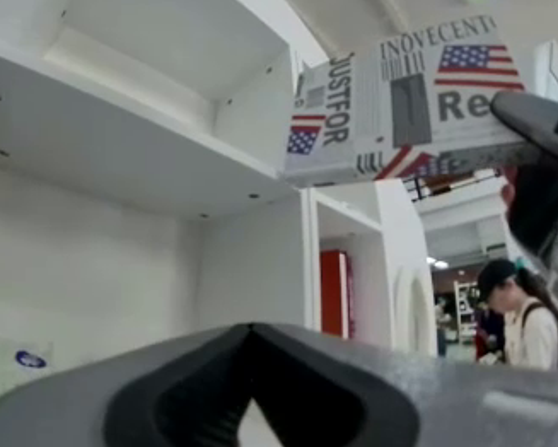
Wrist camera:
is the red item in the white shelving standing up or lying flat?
standing upright
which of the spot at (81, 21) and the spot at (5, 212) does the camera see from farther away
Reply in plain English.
The spot at (81, 21) is the farther one.
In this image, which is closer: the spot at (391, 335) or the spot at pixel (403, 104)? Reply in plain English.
The spot at pixel (403, 104) is closest.
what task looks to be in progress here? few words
handling an item by white shelves
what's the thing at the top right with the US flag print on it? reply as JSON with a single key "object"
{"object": "box"}
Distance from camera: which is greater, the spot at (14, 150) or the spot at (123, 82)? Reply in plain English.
The spot at (123, 82) is farther.
